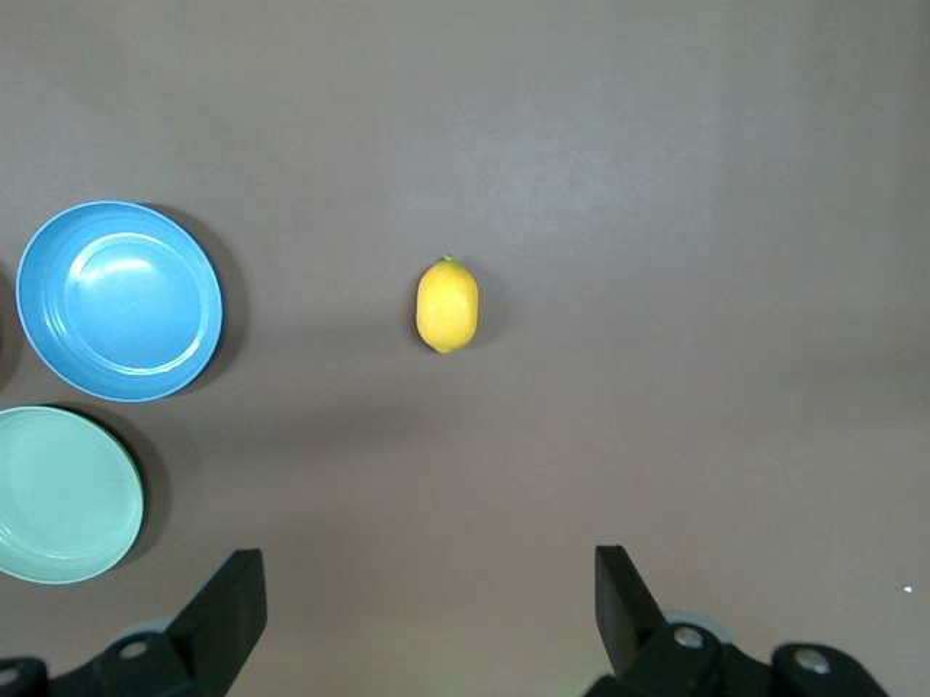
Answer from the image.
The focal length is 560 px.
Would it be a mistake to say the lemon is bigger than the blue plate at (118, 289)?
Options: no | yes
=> yes
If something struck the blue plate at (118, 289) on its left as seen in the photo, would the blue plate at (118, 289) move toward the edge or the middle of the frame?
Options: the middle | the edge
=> the middle
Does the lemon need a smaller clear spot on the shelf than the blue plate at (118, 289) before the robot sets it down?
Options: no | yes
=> yes
